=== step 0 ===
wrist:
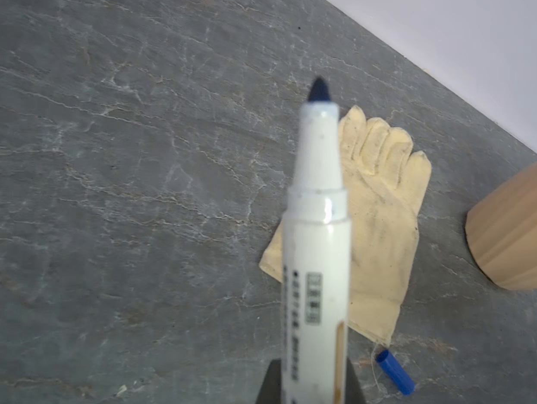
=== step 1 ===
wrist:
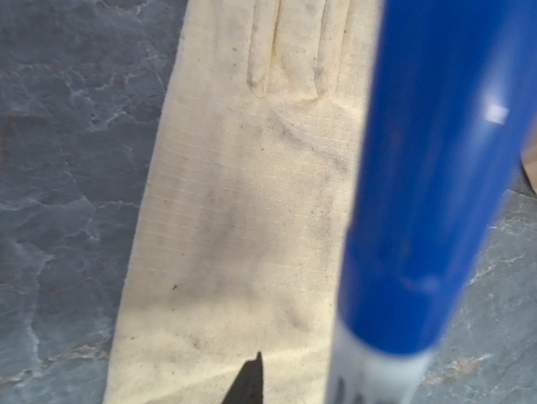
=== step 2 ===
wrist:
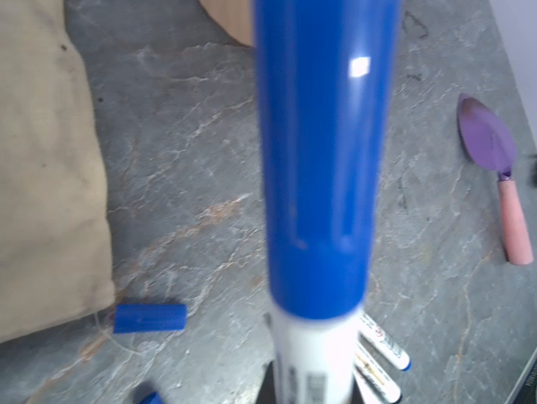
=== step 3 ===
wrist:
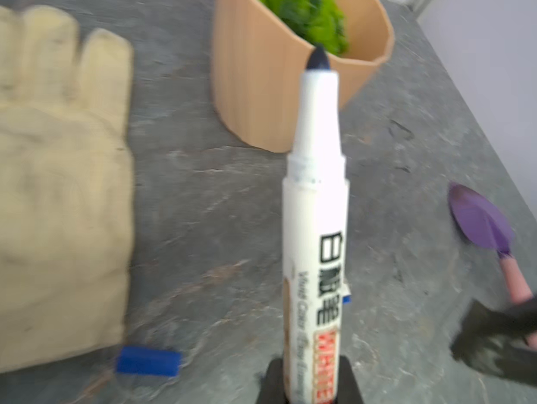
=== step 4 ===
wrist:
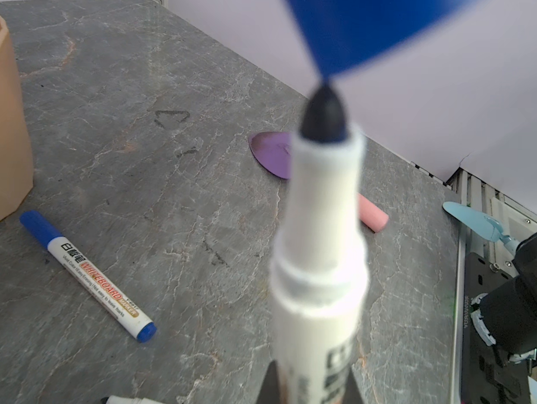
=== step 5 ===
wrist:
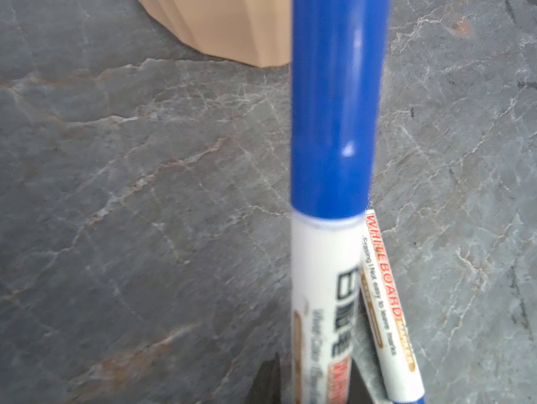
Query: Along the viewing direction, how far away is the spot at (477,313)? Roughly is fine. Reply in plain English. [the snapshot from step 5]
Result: Somewhere near 5 inches.
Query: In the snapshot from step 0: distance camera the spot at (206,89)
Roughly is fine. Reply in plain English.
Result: Looks like 12 inches.
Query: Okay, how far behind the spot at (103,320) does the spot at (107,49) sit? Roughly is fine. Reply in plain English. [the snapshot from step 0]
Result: Roughly 3 inches farther from the camera.
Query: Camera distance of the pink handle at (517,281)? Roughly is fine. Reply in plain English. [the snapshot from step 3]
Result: Roughly 12 inches from the viewpoint.
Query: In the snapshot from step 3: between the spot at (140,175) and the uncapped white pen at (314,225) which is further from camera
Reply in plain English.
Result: Probably the spot at (140,175).
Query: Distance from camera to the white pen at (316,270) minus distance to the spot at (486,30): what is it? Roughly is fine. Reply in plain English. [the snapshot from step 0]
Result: Just about -15 inches.
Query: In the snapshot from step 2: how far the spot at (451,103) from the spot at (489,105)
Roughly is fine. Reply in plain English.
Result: Looks like 4 inches.
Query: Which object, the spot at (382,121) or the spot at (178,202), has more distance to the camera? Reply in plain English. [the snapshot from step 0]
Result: The spot at (382,121), I'd say.
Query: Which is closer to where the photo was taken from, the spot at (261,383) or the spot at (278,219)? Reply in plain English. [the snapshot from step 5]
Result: The spot at (261,383) is closer.
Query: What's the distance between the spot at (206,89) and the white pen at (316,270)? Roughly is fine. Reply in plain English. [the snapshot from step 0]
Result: Best guess: 11 inches.
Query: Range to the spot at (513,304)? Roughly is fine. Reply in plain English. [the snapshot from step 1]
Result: 7 inches.
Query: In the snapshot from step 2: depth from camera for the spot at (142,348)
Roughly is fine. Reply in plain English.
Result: The spot at (142,348) sits about 7 inches away.
